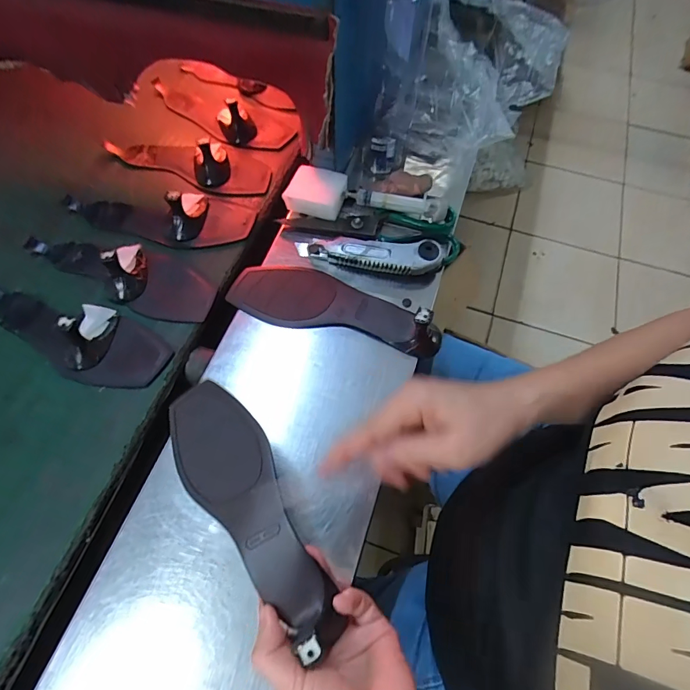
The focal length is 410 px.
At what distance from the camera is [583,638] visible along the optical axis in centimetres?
18.1

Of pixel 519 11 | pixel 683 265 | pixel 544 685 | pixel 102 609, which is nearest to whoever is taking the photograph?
pixel 544 685

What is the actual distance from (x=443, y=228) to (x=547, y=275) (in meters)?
1.28

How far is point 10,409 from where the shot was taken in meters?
0.40

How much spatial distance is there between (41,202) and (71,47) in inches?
7.29

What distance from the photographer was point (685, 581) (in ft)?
0.56

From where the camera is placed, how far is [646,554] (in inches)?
7.21

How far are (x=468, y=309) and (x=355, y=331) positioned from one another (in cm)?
103.7

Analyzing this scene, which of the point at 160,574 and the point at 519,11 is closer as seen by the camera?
the point at 160,574

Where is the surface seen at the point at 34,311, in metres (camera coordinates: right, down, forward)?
(-0.345, -0.037, 0.450)

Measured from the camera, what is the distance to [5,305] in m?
0.45

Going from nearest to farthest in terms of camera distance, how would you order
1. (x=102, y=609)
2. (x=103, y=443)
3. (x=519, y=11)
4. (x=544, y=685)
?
1. (x=544, y=685)
2. (x=102, y=609)
3. (x=103, y=443)
4. (x=519, y=11)

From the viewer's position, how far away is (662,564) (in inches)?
6.99

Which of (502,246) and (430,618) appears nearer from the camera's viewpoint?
(430,618)

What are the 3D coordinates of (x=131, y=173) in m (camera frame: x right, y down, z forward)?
(-0.297, -0.238, 0.564)

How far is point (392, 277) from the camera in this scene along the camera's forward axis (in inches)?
18.13

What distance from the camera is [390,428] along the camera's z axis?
0.29m

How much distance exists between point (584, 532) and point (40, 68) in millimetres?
762

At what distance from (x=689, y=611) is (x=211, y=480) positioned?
0.913ft

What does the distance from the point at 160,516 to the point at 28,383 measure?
0.688ft

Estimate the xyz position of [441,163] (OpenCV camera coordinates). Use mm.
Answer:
(130, -243, 544)

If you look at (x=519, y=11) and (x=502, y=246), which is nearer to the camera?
(x=519, y=11)

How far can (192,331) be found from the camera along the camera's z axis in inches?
17.51
